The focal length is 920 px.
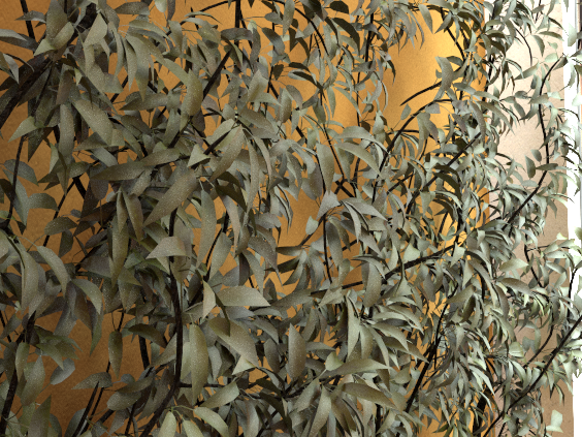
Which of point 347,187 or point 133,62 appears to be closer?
point 133,62

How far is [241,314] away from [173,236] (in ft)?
1.14

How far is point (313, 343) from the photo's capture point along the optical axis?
1567 millimetres

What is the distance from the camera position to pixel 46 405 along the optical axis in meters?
1.01

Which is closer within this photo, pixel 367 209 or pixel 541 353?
pixel 367 209

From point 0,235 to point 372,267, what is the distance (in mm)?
621

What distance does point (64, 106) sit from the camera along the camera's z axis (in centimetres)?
115

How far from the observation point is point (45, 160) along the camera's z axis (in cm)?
151

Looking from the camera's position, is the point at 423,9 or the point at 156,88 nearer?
the point at 156,88

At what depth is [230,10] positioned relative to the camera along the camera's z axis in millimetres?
1914

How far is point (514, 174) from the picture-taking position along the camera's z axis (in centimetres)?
251

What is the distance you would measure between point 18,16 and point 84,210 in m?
0.41

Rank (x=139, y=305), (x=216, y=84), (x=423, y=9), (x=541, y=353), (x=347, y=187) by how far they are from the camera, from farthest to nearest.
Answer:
1. (x=541, y=353)
2. (x=347, y=187)
3. (x=423, y=9)
4. (x=216, y=84)
5. (x=139, y=305)

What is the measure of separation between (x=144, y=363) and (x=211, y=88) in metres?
0.51

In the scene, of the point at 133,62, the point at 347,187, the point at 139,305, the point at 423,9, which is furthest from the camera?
the point at 347,187

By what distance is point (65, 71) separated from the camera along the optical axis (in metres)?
1.14

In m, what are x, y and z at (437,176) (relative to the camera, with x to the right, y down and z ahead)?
(0.29, -0.08, 1.84)

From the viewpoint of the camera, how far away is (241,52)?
149 cm

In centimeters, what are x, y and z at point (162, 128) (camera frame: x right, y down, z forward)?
(-19, -13, 134)

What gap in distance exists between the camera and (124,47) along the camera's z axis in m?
1.23

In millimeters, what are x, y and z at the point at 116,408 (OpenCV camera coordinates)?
(-243, 263, 1268)

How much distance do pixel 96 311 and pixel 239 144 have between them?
0.38 metres

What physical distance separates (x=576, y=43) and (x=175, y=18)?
5.41 feet
